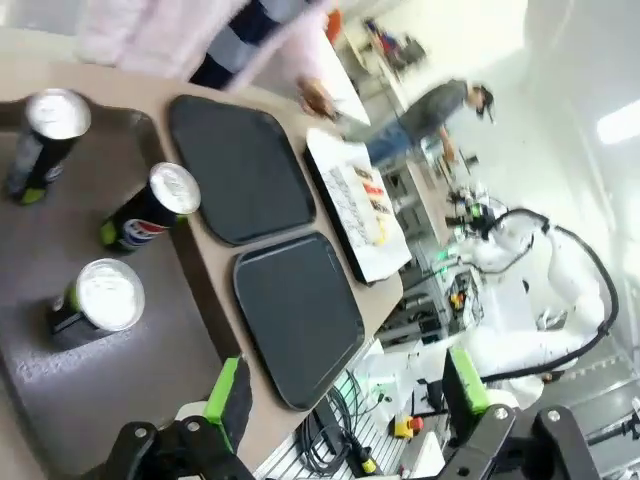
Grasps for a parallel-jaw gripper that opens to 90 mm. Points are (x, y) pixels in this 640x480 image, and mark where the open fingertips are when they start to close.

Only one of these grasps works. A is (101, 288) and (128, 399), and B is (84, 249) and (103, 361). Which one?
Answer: B

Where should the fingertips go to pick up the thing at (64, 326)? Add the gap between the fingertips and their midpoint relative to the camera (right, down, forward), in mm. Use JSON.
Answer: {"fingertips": [[73, 261], [122, 345]], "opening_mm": 73, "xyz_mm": [-165, 44, 232]}

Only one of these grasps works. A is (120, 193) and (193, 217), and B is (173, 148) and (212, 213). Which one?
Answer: A

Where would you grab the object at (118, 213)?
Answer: [[136, 169], [182, 232]]

